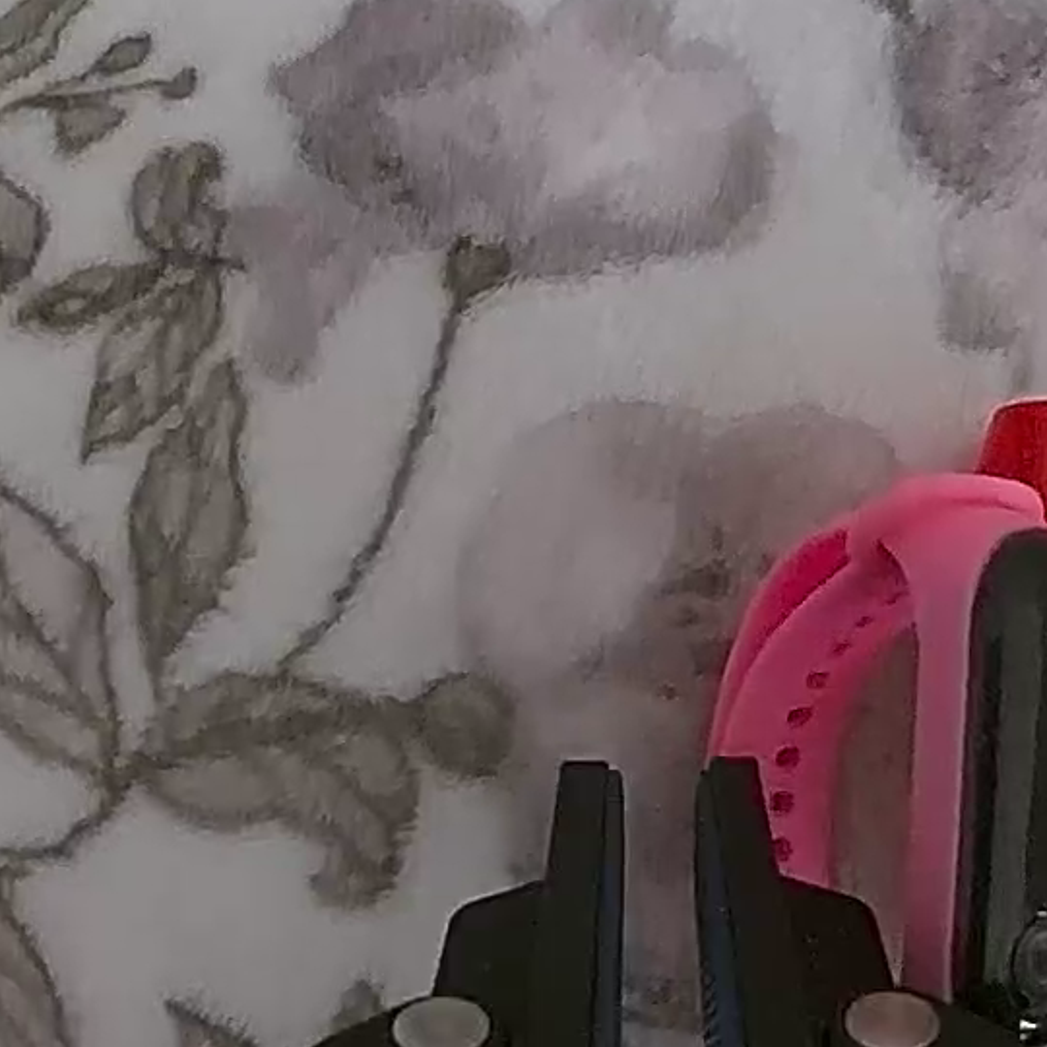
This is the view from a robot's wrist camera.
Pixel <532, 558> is 0.0 cm above the bed.
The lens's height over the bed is 13.5 cm.
